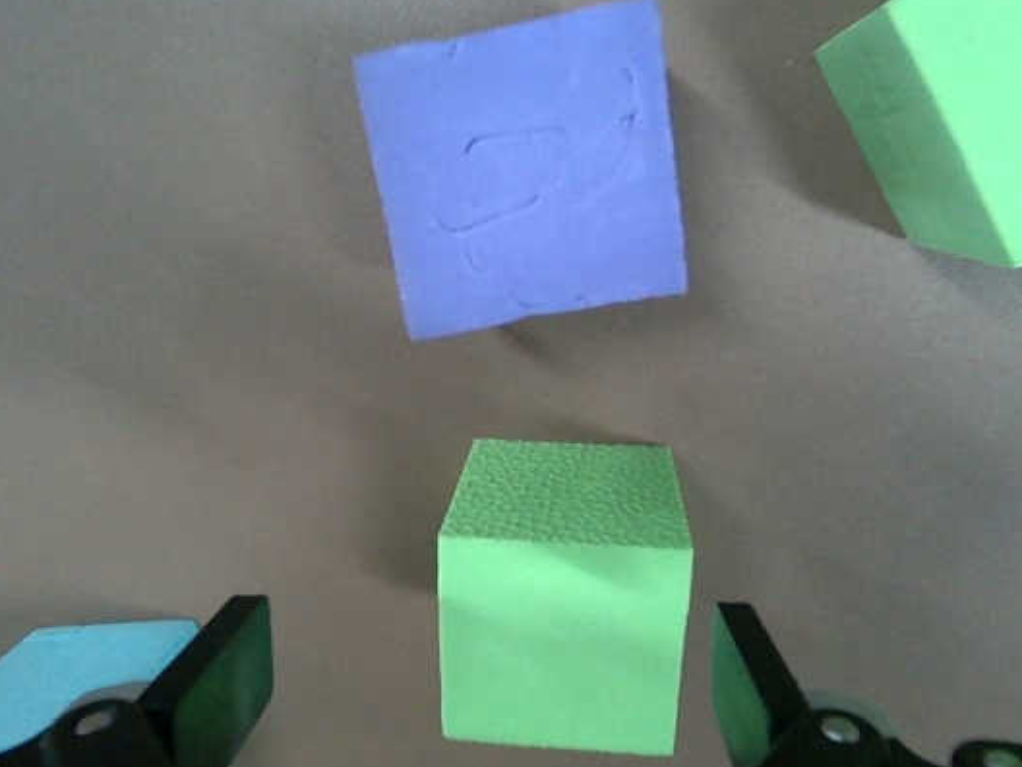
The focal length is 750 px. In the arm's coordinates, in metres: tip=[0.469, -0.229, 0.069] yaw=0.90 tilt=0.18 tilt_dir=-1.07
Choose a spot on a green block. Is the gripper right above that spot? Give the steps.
Green block: at (991, 90)
Spot straight below the gripper: (501, 599)
Gap right in the image ≈ 0.098 m
Gap up in the image ≈ 0.113 m
Image right, in the arm's axes = (cos(yaw), sin(yaw)) = (cos(0.90), sin(0.90)) = (0.622, 0.783)
Image up, in the arm's axes = (-sin(yaw), cos(yaw)) = (-0.783, 0.622)
Move = gap right × image right + gap up × image up = 0.098 × (0.622, 0.783) + 0.113 × (-0.783, 0.622) = (-0.028, 0.147) m
Goal = tip + move = (0.469, -0.229) + (-0.028, 0.147) = (0.441, -0.082) m
Distance to move = √((-0.028)² + 0.147²) = 0.150 m
Lined up (within 0.02 m)? 0.150 ≥ 0.02, so no
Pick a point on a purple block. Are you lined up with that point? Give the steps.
Purple block: at (523, 157)
Spot straight below the gripper: (501, 599)
Gap right in the image ≈ 0.007 m
Gap up in the image ≈ 0.102 m
Image right, in the arm's axes = (cos(yaw), sin(yaw)) = (cos(0.90), sin(0.90)) = (0.622, 0.783)
Image up, in the arm's axes = (-sin(yaw), cos(yaw)) = (-0.783, 0.622)
Move = gap right × image right + gap up × image up = 0.007 × (0.622, 0.783) + 0.102 × (-0.783, 0.622) = (-0.076, 0.069) m
Goal = tip + move = (0.469, -0.229) + (-0.076, 0.069) = (0.393, -0.160) m
Distance to move = √((-0.076)² + 0.069²) = 0.103 m
Lined up (within 0.02 m)? 0.103 ≥ 0.02, so no
